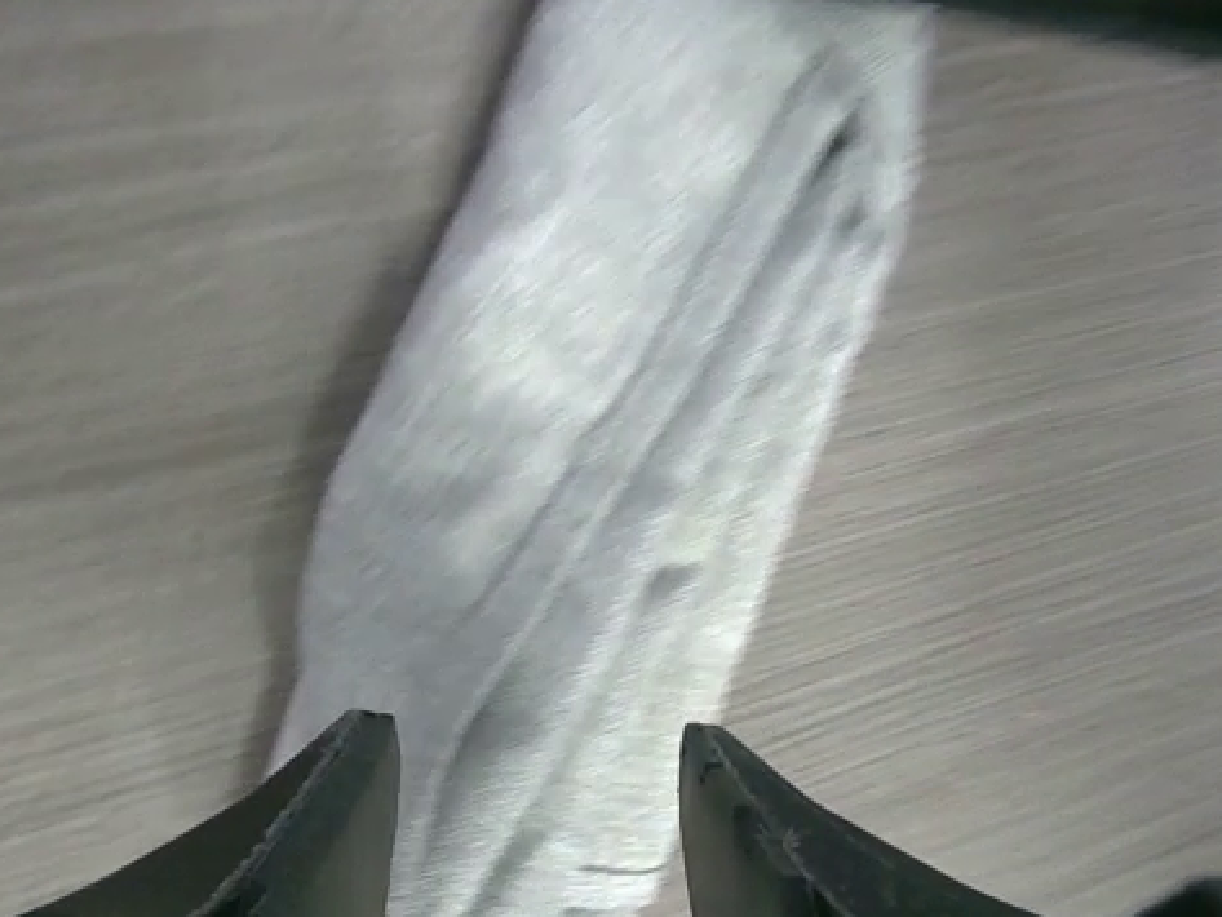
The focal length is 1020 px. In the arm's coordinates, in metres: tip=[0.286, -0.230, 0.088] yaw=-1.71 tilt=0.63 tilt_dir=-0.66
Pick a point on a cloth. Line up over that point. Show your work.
Cloth: pixel (574, 466)
Where the gripper would land: (425, 601)
Error right in the picture ≈ 0.032 m
Error up in the picture ≈ 0.027 m
Picture right, in the arm's axes = (cos(yaw), sin(yaw)) = (cos(-1.71), sin(-1.71)) = (-0.139, -0.990)
Picture up, in the arm's axes = (-sin(yaw), cos(yaw)) = (0.990, -0.139)
Move = error right × picture right + error up × picture up = 0.032 × (-0.139, -0.990) + 0.027 × (0.990, -0.139) = (0.022, -0.035) m
Target = tip + move = (0.286, -0.230) + (0.022, -0.035) = (0.308, -0.265) m
Distance to move = √(0.022² + (-0.035)²) = 0.041 m
Already lined up (within 0.02 m)? 0.041 ≥ 0.02, so no
